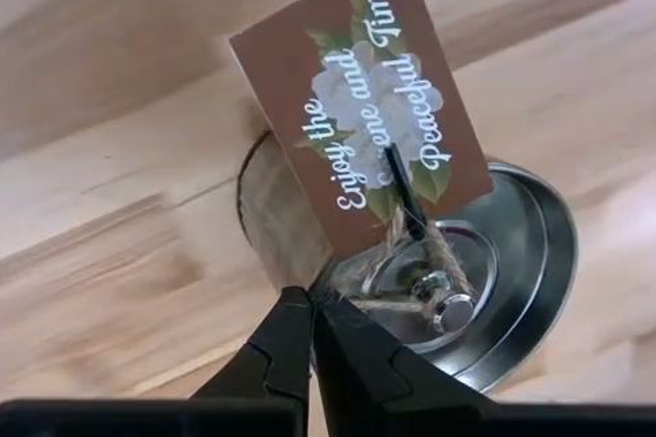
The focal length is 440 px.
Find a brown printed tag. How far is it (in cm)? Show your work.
Position in the image: (346, 66)
Endpoints: (282, 146), (449, 71)
Apparent span = sqrt((449 - 282)^2 + (146 - 71)^2) = 183 px
Physical span: about 4.7 cm
Distance = focal length * physical span / apparent span = 440 * 4.7 / 183 = 11.3 cm
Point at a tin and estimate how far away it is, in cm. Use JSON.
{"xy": [527, 292], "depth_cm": 17.5}
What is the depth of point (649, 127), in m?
0.204
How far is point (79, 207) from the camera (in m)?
0.159
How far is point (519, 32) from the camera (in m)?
0.169
